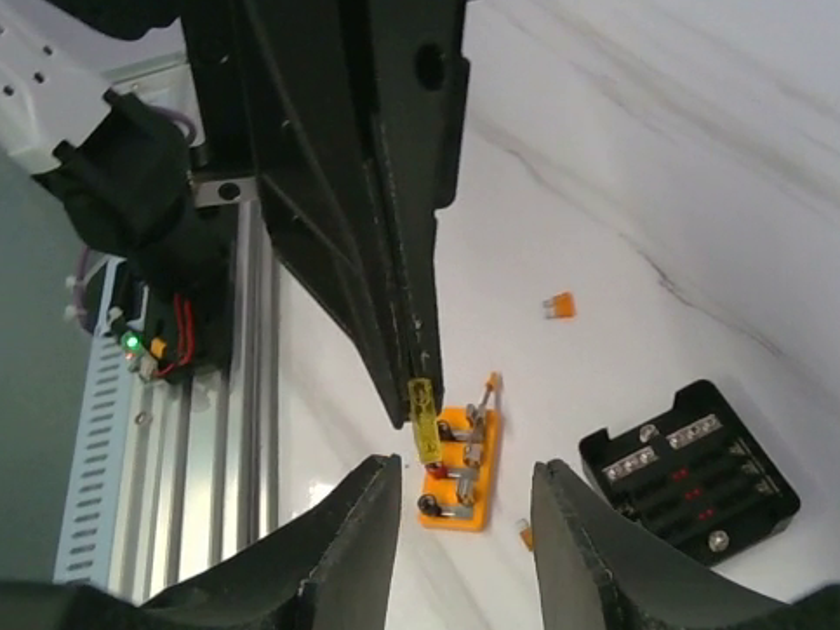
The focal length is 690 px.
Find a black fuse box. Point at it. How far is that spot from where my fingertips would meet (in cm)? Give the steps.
Where the fingertips would meet: pixel (451, 472), depth ≈ 14.9 cm
Black fuse box: pixel (691, 475), depth ≈ 36.7 cm
Forward = object depth − fingertip depth = 36.7 − 14.9 = 21.8 cm
Right of the fingertips ≈ 12.0 cm
Down from the fingertips ≈ 2.9 cm
Straight-line distance = √(forward² + right² + down²) = √(21.8² + 12.0² + 2.9²) = 25.1 cm
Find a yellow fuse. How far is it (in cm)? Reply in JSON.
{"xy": [425, 418], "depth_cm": 16.9}
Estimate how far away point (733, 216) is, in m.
0.475
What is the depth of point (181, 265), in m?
0.509
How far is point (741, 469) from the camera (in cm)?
36.4
